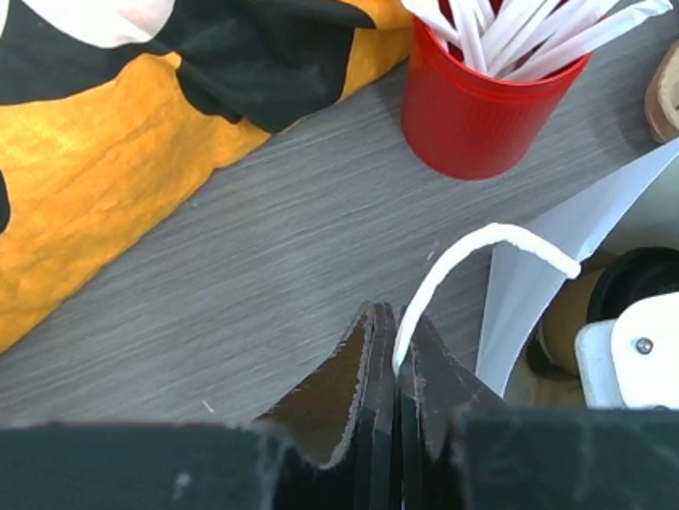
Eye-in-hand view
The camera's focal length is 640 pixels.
(1) Work out how far the surface at (33, 365) is from the surface at (184, 142). Use meters. Just the number.
Solution: 0.188
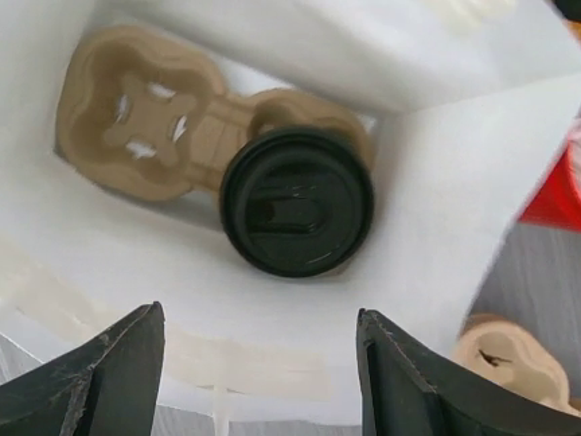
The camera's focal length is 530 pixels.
(2) Work out how far the surface at (452, 365) is from the surface at (455, 86). Use meters. Just the number.
Solution: 0.143
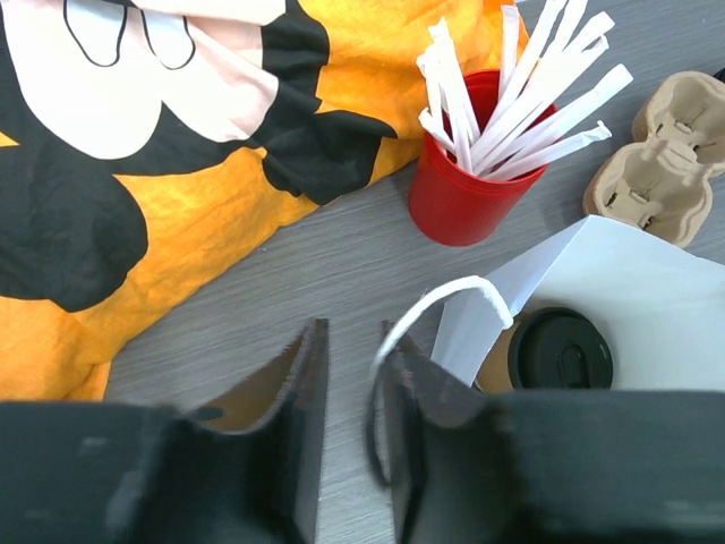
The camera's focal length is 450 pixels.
(3) Work out how far the surface at (586, 306) is from the surface at (434, 142). Use meters. Just the number.
Solution: 0.171
